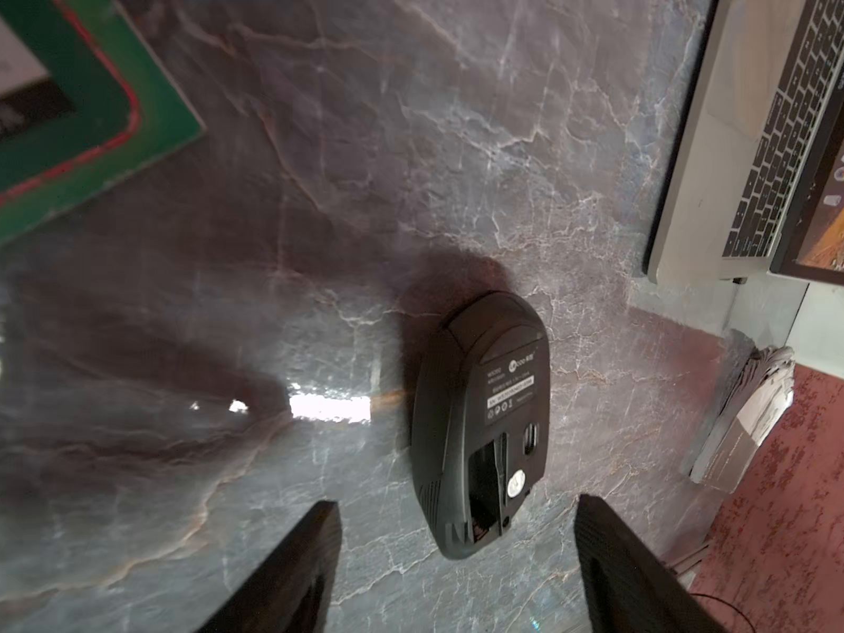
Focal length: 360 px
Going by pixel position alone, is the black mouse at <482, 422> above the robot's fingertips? Yes.
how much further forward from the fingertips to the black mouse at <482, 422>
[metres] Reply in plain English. The approach-axis offset between the TCP and the black mouse at <482, 422> is 0.026 metres.
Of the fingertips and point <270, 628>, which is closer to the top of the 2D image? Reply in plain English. The fingertips are nearer the top of the 2D image than point <270, 628>.
